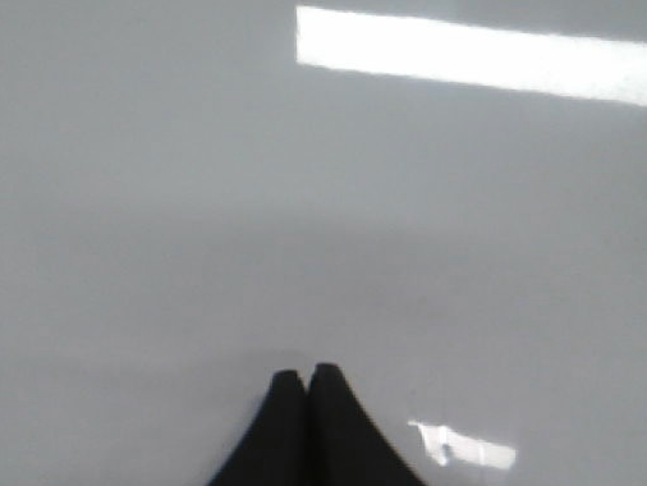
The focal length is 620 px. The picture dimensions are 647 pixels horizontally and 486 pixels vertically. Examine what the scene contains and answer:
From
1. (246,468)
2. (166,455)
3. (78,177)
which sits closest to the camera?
(246,468)

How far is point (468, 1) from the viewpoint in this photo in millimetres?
171

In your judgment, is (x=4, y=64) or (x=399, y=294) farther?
(x=4, y=64)

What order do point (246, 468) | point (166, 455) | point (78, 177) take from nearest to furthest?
point (246, 468) < point (166, 455) < point (78, 177)

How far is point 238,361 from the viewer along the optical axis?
142mm

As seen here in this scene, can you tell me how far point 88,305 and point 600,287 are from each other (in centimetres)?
11.9

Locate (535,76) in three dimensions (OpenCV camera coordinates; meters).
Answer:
(0.054, -0.042, 0.162)

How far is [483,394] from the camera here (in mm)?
139

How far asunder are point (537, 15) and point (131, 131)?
0.11m

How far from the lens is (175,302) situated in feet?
0.48

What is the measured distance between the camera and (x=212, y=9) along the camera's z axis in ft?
0.57

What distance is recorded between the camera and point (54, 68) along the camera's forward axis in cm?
16.9

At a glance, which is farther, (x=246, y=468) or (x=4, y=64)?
(x=4, y=64)

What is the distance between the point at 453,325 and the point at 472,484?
34mm

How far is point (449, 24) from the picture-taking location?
168mm

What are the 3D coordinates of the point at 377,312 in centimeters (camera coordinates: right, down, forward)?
(1.3, 1.6, 14.5)

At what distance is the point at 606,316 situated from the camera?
144mm

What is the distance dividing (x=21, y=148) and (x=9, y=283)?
0.118 feet

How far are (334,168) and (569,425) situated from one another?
0.08m

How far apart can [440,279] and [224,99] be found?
7.3 centimetres

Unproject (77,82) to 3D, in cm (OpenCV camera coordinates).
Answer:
(-6.6, -4.3, 16.7)

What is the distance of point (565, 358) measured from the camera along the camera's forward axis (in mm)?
142

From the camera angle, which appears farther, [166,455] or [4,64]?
[4,64]
